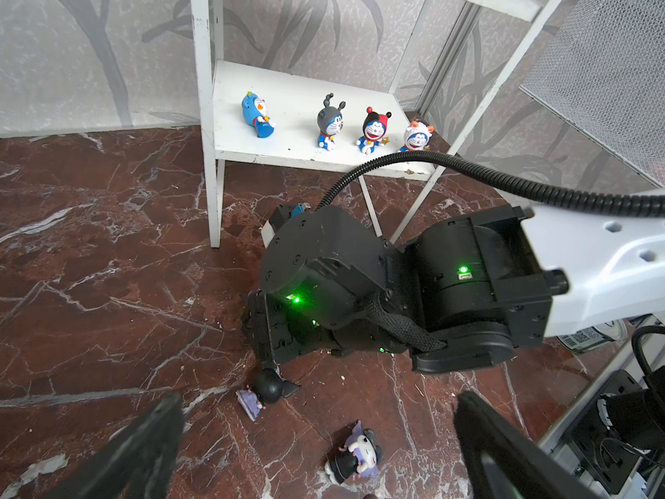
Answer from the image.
Which way should I jog the tool to line it up with the purple figurine located at column 358, row 458, left or right?
=> right
With 40 mm more along my pointing direction, would I still be short of the purple figurine located at column 358, row 458?
=> Yep.
